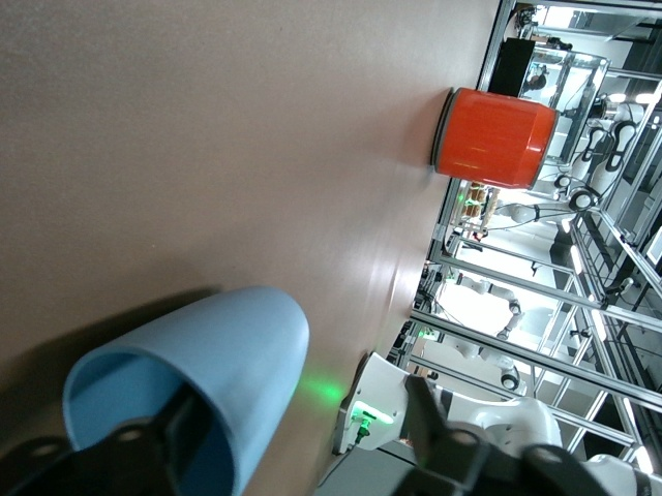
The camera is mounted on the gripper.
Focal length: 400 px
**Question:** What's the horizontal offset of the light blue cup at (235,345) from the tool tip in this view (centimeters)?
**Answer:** 2.8 cm to the left, roughly.

